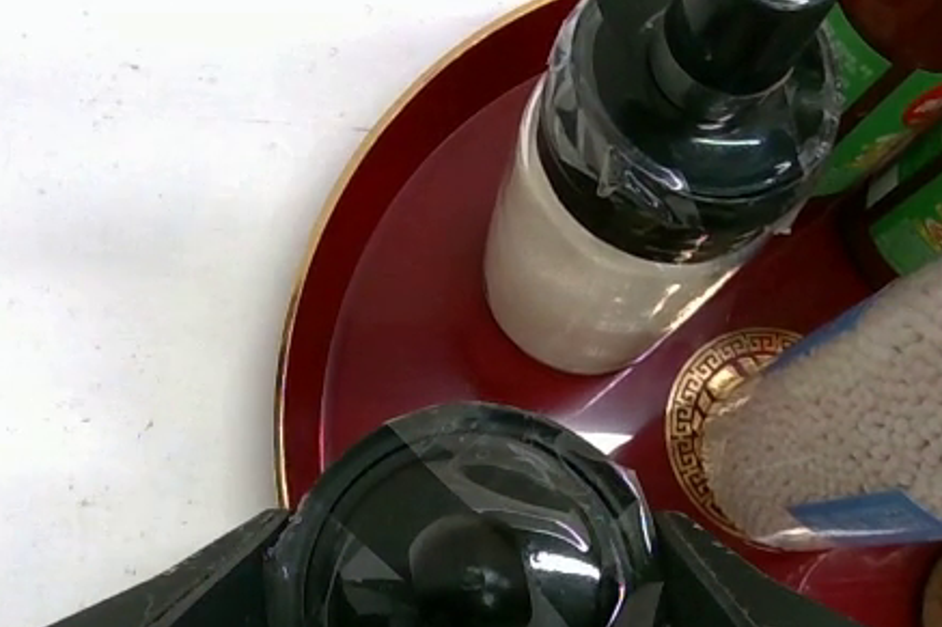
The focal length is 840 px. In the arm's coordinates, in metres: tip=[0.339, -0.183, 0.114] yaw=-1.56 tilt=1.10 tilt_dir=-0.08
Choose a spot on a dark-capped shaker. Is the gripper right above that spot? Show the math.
Dark-capped shaker: pixel (466, 595)
Spot straight below the gripper: (472, 532)
Gap right in the picture ≈ -0.006 m
Gap up in the picture ≈ -0.012 m
Picture right, in the arm's axes = (cos(yaw), sin(yaw)) = (cos(-1.56), sin(-1.56)) = (0.011, -1.000)
Picture up, in the arm's axes = (-sin(yaw), cos(yaw)) = (1.000, 0.011)
Move = gap right × picture right + gap up × picture up = -0.006 × (0.011, -1.000) + (-0.012) × (1.000, 0.011) = (-0.012, 0.006) m
Goal = tip + move = (0.339, -0.183) + (-0.012, 0.006) = (0.327, -0.177) m
Length of the move = √((-0.012)² + 0.006²) = 0.013 m
Lined up (within 0.02 m)? 0.013 < 0.02, so yes
